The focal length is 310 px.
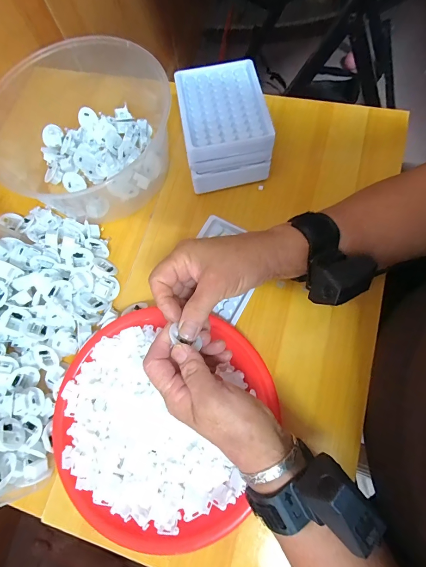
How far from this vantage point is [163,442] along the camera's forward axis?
1.026 feet

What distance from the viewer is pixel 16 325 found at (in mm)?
344

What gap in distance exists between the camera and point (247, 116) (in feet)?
1.185

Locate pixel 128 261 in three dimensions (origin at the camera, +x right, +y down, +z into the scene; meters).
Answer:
(-0.110, -0.027, 0.395)

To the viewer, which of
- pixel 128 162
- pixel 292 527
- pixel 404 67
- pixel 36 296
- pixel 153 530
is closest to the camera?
pixel 292 527

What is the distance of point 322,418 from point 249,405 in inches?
5.07

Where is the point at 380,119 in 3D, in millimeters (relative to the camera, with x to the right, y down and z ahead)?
(227, -221, 433)

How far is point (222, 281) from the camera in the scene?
26.4 cm

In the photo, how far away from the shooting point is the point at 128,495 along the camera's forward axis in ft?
0.973

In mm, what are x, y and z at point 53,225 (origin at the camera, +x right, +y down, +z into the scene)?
(-211, -75, 402)

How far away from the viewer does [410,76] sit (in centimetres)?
112.3

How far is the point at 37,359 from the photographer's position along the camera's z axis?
0.340 meters

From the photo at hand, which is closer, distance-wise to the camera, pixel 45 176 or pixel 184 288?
pixel 184 288

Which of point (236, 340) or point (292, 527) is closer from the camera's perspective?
point (292, 527)

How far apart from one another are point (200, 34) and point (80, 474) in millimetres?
1386

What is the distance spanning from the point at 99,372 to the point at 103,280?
11.2cm

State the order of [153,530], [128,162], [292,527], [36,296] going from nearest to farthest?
[292,527], [153,530], [36,296], [128,162]

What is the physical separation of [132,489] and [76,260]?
10.30 inches

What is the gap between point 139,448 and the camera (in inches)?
12.24

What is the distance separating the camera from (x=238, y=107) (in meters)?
0.369

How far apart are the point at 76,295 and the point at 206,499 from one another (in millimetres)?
265

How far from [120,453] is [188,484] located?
0.075 meters
